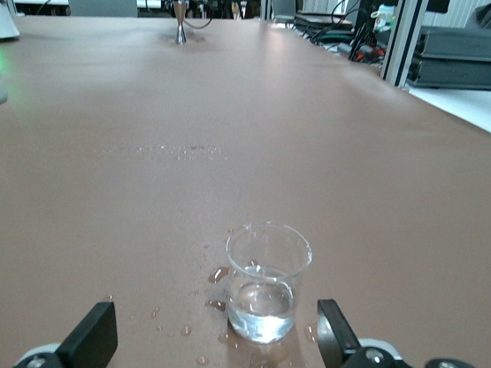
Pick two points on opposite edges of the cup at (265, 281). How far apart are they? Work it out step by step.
Physical size ≈ 5.1 cm
Opposite edges: (229, 283), (300, 281)
Size in the image = √((300 − 229)² + (283 − 281)²) = 71 px
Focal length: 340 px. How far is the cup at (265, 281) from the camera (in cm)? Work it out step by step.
Distance from the camera = focal length × physical size / size in the image = 340 × 5.1 / 71 = 24.4 cm
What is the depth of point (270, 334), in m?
0.212
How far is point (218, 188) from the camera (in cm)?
36.2
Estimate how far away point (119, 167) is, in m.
0.392
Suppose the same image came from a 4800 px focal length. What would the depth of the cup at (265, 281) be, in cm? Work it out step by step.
Distance from the camera = focal length × physical size / size in the image = 4800 × 5.1 / 71 = 344.8 cm
